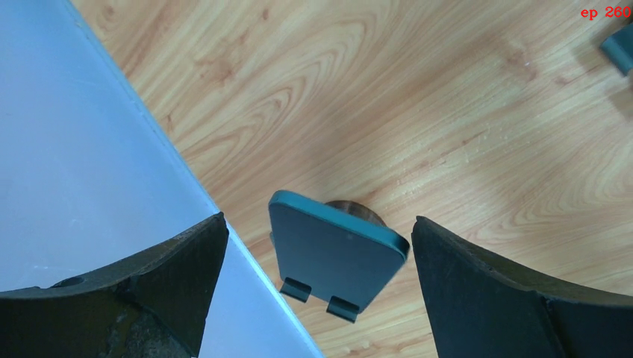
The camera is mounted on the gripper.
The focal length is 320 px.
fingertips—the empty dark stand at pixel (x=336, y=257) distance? 3.7 centimetres
